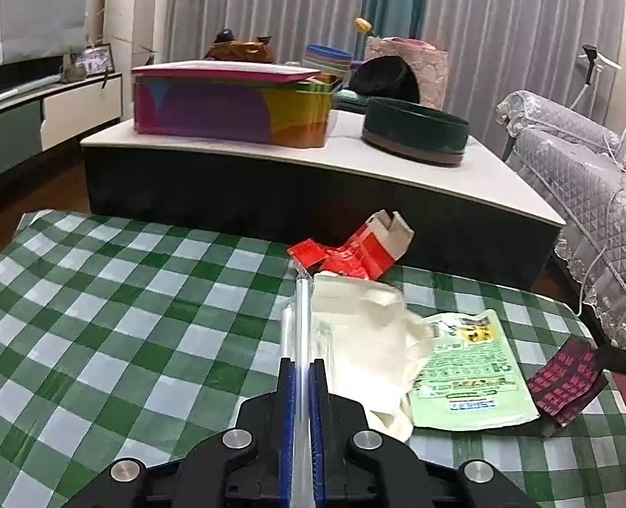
**What is the depth value of pixel x=508, y=88?**
1.80 metres

**what is distance between pixel x=540, y=26 and pixel x=228, y=149**
2.31 metres

**Could you tell me how far apart pixel x=470, y=51 and pixel x=241, y=132 really are?**
2.01 metres

**Depth reading at pixel x=435, y=3?**
1.62 metres

